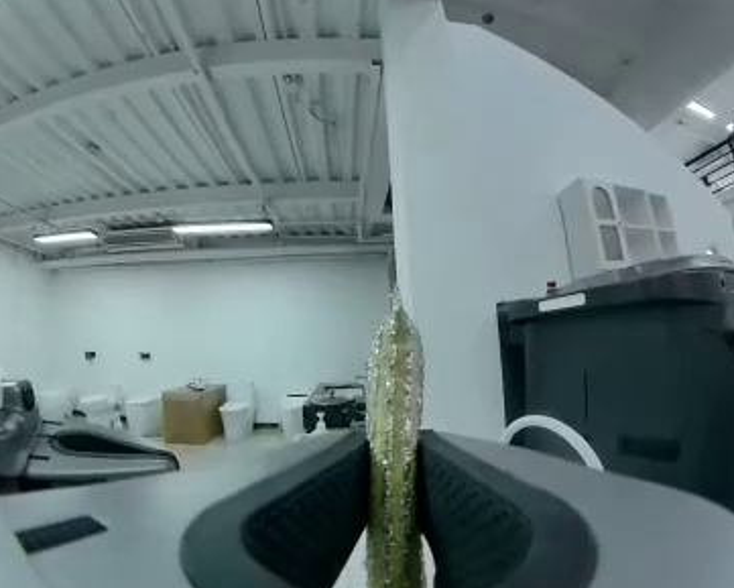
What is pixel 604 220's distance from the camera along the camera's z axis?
1.64m

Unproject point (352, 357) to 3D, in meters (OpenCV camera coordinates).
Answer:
(-0.207, 0.903, 4.362)

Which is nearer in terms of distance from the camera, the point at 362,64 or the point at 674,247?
the point at 362,64

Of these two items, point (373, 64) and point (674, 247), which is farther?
point (674, 247)

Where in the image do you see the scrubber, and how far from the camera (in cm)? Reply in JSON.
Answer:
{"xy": [393, 440], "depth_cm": 9.7}

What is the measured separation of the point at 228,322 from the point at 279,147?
108.66 inches

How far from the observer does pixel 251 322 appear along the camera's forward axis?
431.2cm

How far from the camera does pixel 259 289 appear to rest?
4.37 metres

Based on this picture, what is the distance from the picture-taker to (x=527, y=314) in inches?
26.43

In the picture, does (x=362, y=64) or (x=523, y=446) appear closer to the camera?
(x=523, y=446)

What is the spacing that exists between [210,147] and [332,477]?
2.99 m

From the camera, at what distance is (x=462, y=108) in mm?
895

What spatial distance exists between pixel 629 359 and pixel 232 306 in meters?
4.57

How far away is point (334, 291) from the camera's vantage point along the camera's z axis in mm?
4451

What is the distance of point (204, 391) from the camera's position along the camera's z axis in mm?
3704

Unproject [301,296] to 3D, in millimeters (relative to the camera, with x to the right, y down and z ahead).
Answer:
(-939, 31, 4408)

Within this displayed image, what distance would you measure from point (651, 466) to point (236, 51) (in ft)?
7.60

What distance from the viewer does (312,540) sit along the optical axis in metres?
0.07
